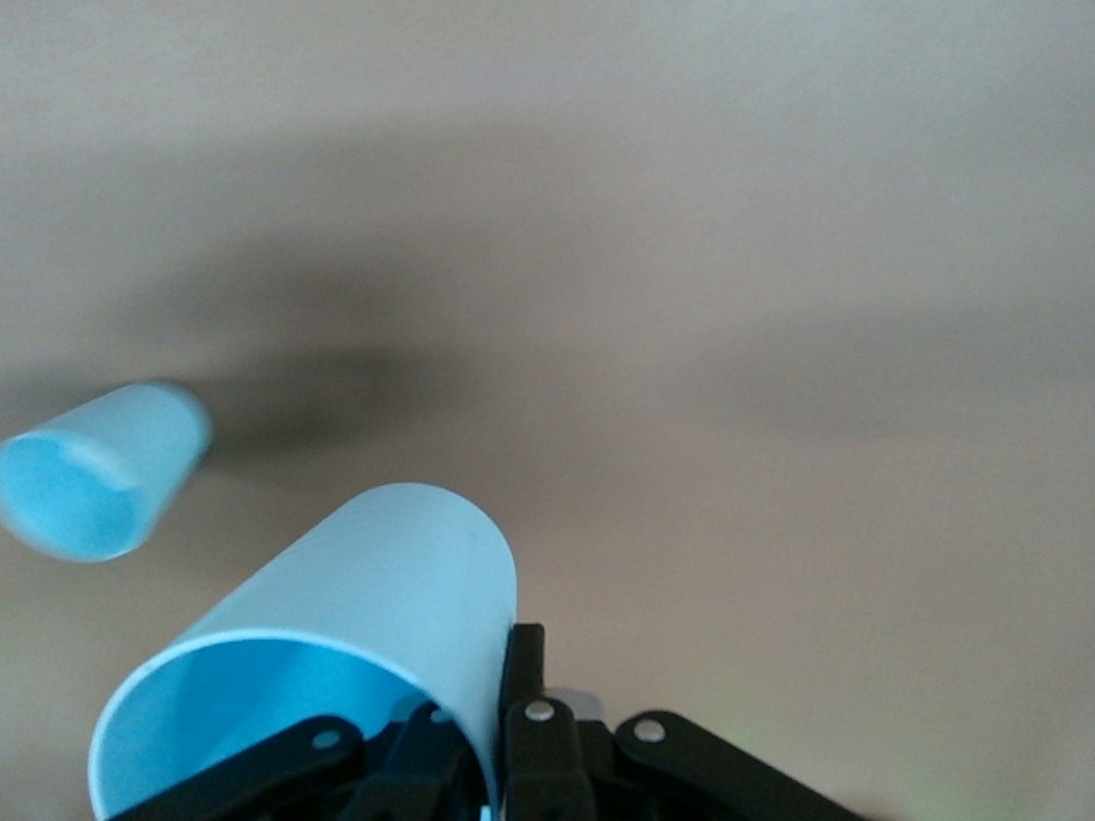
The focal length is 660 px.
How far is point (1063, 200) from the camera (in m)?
0.32
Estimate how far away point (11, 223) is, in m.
0.35
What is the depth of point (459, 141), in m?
0.32
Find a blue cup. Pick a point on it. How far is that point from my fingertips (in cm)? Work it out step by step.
Where the fingertips would meet: at (508, 654), depth ≈ 16.4 cm
Blue cup: at (108, 440), depth ≈ 31.1 cm
Ahead = object depth - fingertip depth = 31.1 - 16.4 = 14.7 cm
Right of the fingertips ≈ -19.9 cm
Down from the fingertips ≈ -4.7 cm
Distance = sqrt(ahead^2 + right^2 + down^2) = sqrt(14.7^2 + (-19.9)^2 + (-4.7)^2) = 25.2 cm
